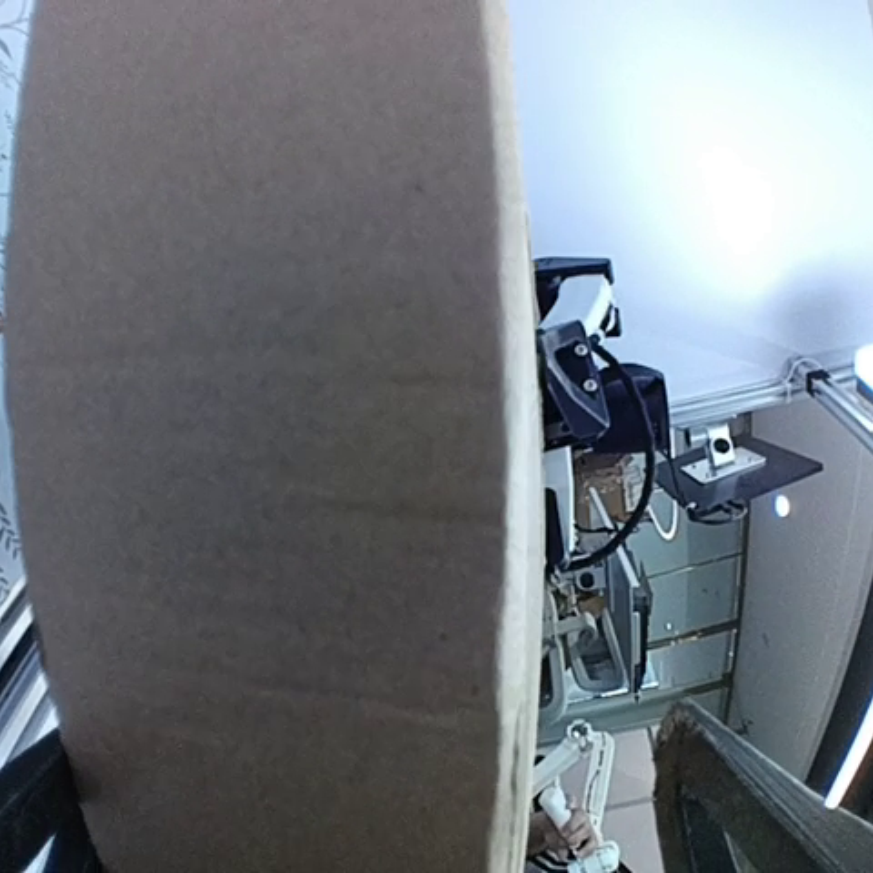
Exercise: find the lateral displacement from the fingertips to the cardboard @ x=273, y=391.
Left by 1.1 cm.

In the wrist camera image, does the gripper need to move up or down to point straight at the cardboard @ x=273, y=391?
Up.

